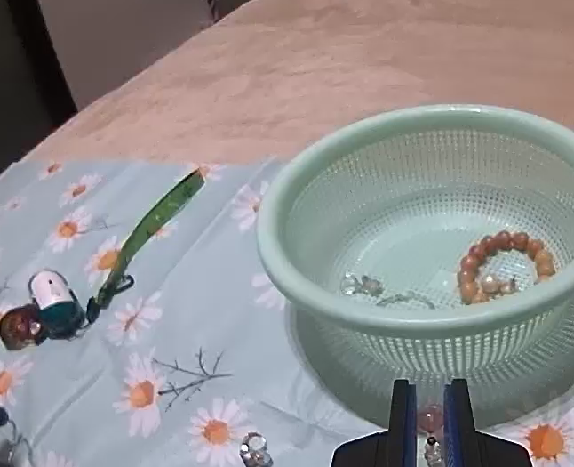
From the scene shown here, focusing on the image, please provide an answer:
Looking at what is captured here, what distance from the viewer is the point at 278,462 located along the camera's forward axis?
0.917 ft

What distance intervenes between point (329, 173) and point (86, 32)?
1.915m

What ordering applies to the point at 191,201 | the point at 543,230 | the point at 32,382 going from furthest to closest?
the point at 191,201
the point at 32,382
the point at 543,230

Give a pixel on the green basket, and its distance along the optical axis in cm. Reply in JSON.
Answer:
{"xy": [278, 240], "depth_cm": 30.4}

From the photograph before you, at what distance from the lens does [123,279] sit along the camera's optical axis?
0.456m

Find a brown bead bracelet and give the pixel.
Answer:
[505, 264]

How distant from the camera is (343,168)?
1.253ft

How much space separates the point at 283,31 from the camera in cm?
96.0

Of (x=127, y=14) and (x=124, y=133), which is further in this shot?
(x=127, y=14)

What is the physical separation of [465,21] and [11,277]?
27.67 inches

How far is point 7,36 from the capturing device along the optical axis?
167.7 cm

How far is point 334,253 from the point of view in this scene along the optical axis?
0.380 m

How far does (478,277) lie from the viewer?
337 millimetres

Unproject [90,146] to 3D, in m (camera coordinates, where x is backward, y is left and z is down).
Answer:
(-0.758, 0.291, -0.126)

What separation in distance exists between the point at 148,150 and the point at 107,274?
0.770ft

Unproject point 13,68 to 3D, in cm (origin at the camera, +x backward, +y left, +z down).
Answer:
(-173.0, 100.6, -57.8)

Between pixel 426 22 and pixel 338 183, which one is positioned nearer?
pixel 338 183

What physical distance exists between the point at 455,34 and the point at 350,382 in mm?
585

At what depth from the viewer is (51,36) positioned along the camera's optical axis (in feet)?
5.965
